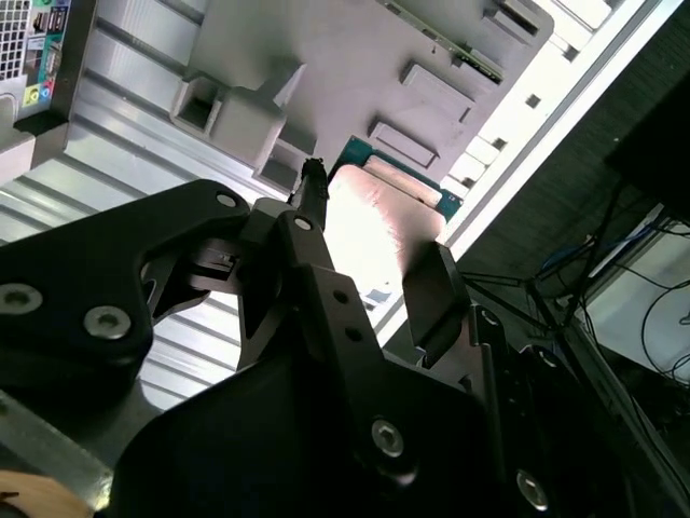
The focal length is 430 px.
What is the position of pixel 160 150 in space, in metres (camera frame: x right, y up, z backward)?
(-0.154, 0.088, -0.358)

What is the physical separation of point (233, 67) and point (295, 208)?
0.237m

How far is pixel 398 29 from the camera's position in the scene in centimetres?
30.0

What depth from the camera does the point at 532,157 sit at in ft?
1.158

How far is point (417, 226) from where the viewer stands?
15.1 cm

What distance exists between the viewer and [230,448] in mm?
60

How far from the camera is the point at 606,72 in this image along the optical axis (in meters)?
0.316

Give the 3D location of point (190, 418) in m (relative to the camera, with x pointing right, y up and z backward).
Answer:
(-0.022, -0.023, -0.061)

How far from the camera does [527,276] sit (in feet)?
4.689

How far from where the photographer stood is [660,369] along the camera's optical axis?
1461 mm

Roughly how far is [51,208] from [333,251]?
1.168ft

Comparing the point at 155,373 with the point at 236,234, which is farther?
the point at 155,373

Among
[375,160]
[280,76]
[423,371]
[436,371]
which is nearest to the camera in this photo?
[423,371]

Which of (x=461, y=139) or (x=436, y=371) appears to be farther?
(x=461, y=139)

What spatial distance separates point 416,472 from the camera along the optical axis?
63 millimetres

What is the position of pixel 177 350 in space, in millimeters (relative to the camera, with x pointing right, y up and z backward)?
(-187, -106, -479)

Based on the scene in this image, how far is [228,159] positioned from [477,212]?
22.2 cm

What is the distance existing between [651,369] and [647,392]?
215mm

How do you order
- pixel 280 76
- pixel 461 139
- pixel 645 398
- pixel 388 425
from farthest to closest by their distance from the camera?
pixel 645 398, pixel 461 139, pixel 280 76, pixel 388 425

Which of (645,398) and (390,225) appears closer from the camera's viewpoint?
(390,225)

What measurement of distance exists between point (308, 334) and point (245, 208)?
0.042m

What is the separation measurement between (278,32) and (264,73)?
0.100 feet

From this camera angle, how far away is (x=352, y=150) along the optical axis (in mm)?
139
